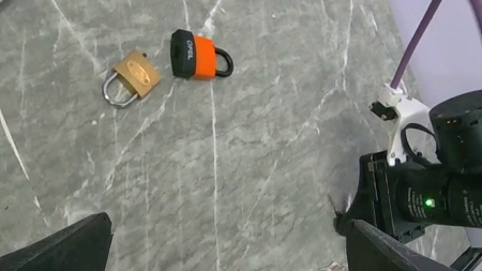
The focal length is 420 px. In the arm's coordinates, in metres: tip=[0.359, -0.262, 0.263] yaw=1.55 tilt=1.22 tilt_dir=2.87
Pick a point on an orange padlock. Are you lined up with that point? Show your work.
Orange padlock: at (194, 51)
Where the gripper would land if lowered vertically: (66, 259)
Error right in the picture ~ 0.090 m
Error up in the picture ~ 0.207 m
Picture right, in the arm's axes = (cos(yaw), sin(yaw)) = (cos(1.55), sin(1.55)) = (0.021, 1.000)
Picture up, in the arm's axes = (-sin(yaw), cos(yaw)) = (-1.000, 0.021)
Move = error right * picture right + error up * picture up = 0.090 * (0.021, 1.000) + 0.207 * (-1.000, 0.021) = (-0.205, 0.094) m
Goal = tip + move = (0.359, -0.262) + (-0.205, 0.094) = (0.154, -0.168) m
Distance to move = sqrt((-0.205)**2 + 0.094**2) = 0.226 m
Lined up (within 0.02 m)? 0.226 >= 0.02, so no
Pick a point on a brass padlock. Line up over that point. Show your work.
Brass padlock: at (134, 72)
Where the gripper would land if lowered vertically: (66, 259)
Error right in the picture ~ 0.035 m
Error up in the picture ~ 0.173 m
Picture right, in the arm's axes = (cos(yaw), sin(yaw)) = (cos(1.55), sin(1.55)) = (0.021, 1.000)
Picture up, in the arm's axes = (-sin(yaw), cos(yaw)) = (-1.000, 0.021)
Move = error right * picture right + error up * picture up = 0.035 * (0.021, 1.000) + 0.173 * (-1.000, 0.021) = (-0.172, 0.039) m
Goal = tip + move = (0.359, -0.262) + (-0.172, 0.039) = (0.187, -0.223) m
Distance to move = sqrt((-0.172)**2 + 0.039**2) = 0.176 m
Already lined up (within 0.02 m)? 0.176 >= 0.02, so no
